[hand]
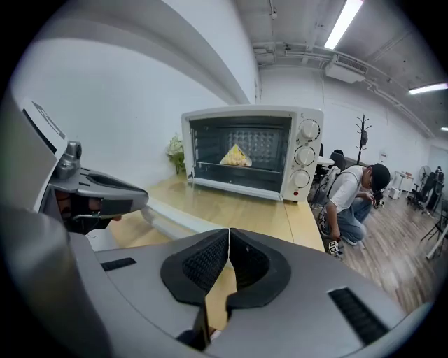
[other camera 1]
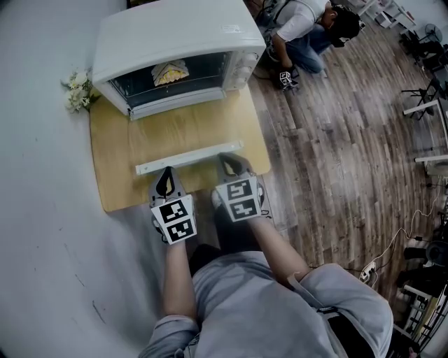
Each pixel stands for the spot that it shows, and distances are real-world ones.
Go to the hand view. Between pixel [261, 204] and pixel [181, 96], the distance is 667 millimetres.
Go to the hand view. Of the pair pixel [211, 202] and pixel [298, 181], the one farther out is pixel [211, 202].
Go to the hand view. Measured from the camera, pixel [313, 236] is 181 millimetres away.
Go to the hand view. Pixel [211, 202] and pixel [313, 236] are 285 millimetres apart.
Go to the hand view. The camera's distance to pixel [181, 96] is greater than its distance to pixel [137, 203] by 366 millimetres.
